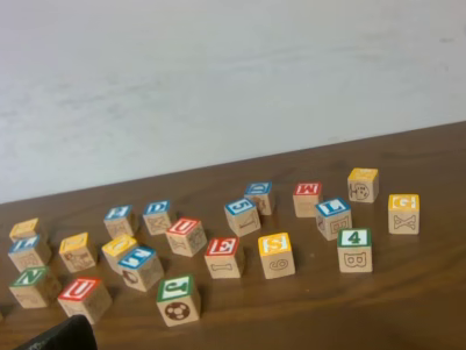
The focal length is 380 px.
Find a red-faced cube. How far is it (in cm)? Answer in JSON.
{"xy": [86, 300], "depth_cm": 34.3}
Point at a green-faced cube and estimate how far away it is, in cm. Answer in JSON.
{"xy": [355, 237], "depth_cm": 34.9}
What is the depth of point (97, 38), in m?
0.520
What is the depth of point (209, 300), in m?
0.354
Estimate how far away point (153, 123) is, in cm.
58.6
